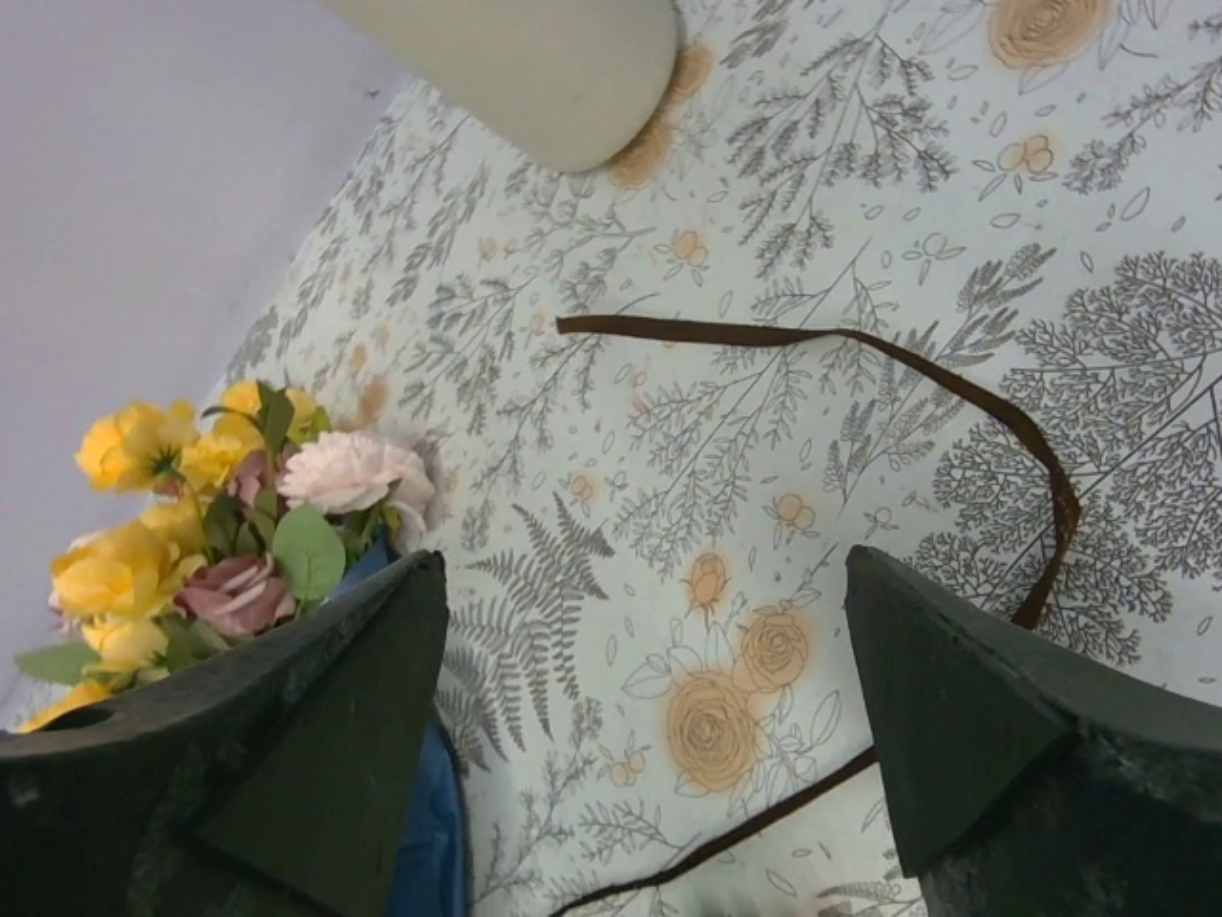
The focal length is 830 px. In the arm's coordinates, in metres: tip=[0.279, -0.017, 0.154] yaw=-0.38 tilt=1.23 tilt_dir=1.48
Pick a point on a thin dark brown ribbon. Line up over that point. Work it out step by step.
Thin dark brown ribbon: pixel (627, 325)
Where the gripper would land: (947, 616)
Offset right in the picture ≈ -0.132 m
Offset up in the picture ≈ 0.137 m
Picture right, in the arm's axes = (cos(yaw), sin(yaw)) = (cos(-0.38), sin(-0.38)) = (0.929, -0.371)
Picture up, in the arm's axes = (-sin(yaw), cos(yaw)) = (0.371, 0.929)
Move = offset right * picture right + offset up * picture up = -0.132 * (0.929, -0.371) + 0.137 * (0.371, 0.929) = (-0.072, 0.176) m
New position = tip + move = (0.279, -0.017) + (-0.072, 0.176) = (0.207, 0.159) m
Distance to move = sqrt((-0.072)^2 + 0.176^2) = 0.190 m
Lined up already (within 0.02 m)? 0.190 >= 0.02, so no
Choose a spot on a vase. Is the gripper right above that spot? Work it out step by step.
Vase: pixel (554, 67)
Where the gripper would land: (947, 616)
Offset right in the picture ≈ -0.121 m
Offset up in the picture ≈ 0.230 m
Picture right, in the arm's axes = (cos(yaw), sin(yaw)) = (cos(-0.38), sin(-0.38)) = (0.929, -0.371)
Picture up, in the arm's axes = (-sin(yaw), cos(yaw)) = (0.371, 0.929)
Move = offset right * picture right + offset up * picture up = -0.121 * (0.929, -0.371) + 0.230 * (0.371, 0.929) = (-0.027, 0.259) m
New position = tip + move = (0.279, -0.017) + (-0.027, 0.259) = (0.252, 0.242) m
Distance to move = sqrt((-0.027)^2 + 0.259^2) = 0.260 m
Lined up (within 0.02 m)? 0.260 >= 0.02, so no
